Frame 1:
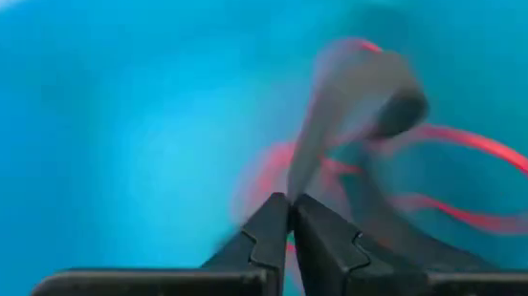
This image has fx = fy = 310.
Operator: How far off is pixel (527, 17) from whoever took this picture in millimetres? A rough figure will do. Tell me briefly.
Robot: Roughly 119 mm from the viewpoint.
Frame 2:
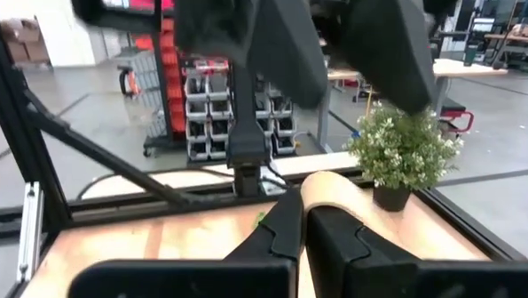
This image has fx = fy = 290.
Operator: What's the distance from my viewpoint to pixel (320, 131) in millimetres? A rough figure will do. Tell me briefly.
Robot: I'd say 2730 mm.
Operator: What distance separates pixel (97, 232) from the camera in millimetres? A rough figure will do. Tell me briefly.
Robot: About 536 mm.
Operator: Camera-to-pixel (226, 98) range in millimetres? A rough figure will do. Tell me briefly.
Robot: Pixel (226, 98) sits about 2098 mm away.
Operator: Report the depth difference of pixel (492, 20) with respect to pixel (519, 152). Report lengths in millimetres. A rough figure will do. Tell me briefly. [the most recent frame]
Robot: The gap is 2111 mm.
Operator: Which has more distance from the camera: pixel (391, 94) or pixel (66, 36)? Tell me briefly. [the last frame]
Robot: I think pixel (66, 36).
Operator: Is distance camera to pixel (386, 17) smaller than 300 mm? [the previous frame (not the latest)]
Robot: yes
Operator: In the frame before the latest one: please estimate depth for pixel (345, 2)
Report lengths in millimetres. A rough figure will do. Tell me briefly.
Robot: 148 mm or so.
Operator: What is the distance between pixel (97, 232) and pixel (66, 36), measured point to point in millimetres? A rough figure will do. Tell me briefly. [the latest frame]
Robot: 5367 mm
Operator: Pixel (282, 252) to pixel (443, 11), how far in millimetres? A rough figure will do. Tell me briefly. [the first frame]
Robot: Approximately 128 mm.
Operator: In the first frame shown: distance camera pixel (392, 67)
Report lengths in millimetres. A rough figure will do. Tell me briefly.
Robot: The camera is 141 mm from pixel (392, 67).
